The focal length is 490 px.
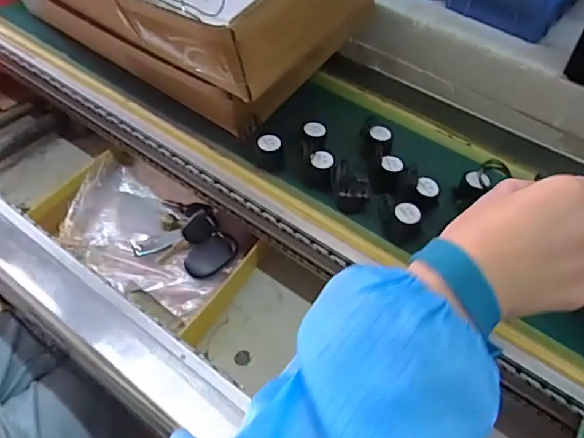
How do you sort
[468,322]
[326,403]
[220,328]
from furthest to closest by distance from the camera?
[220,328]
[468,322]
[326,403]

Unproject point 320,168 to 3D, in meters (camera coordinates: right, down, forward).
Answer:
(0.025, -0.044, 0.426)

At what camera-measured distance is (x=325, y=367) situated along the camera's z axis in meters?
0.213

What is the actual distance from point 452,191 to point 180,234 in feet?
0.917

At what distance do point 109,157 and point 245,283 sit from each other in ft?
0.733

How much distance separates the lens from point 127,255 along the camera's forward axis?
20.62 inches

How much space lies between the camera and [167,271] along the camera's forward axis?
0.513 m

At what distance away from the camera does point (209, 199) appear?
49.8cm

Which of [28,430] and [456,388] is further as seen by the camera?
[28,430]

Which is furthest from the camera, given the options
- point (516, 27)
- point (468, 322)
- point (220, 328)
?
point (516, 27)

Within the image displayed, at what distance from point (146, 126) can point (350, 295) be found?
0.356 m

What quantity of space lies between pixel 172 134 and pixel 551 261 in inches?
14.75

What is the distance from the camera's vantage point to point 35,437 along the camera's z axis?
1.593 feet

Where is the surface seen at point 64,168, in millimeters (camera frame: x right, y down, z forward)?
(-283, -65, 629)

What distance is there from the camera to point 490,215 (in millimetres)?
251

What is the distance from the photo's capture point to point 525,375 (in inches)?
14.02

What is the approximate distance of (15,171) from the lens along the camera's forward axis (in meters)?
0.620

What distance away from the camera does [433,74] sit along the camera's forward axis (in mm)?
591

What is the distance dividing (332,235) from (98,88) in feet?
1.041

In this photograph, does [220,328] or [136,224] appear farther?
[136,224]

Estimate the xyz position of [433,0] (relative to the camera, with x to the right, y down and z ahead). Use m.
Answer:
(0.176, -0.273, 0.592)

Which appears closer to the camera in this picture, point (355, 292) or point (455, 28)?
point (355, 292)

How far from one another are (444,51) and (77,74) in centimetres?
42.1
